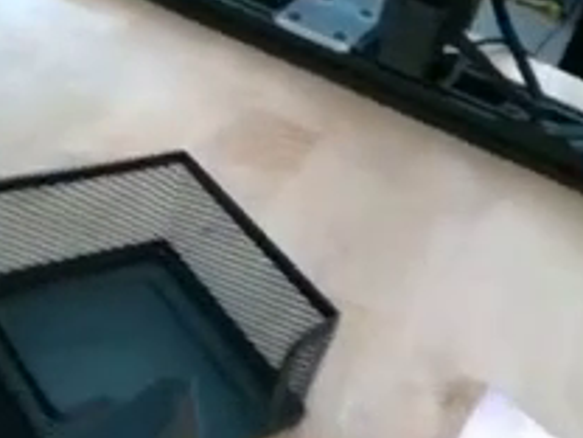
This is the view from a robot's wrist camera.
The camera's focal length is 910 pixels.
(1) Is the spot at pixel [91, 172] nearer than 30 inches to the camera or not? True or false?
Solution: True
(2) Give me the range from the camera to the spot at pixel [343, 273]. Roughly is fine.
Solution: About 16 inches
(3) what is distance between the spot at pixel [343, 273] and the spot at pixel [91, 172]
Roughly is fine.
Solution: About 5 inches
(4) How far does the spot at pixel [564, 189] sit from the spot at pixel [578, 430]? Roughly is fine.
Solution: About 8 inches
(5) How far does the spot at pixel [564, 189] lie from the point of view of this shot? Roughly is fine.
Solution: About 21 inches
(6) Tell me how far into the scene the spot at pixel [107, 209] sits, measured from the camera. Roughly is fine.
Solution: About 14 inches
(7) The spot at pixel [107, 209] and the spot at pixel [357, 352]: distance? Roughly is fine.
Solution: About 5 inches
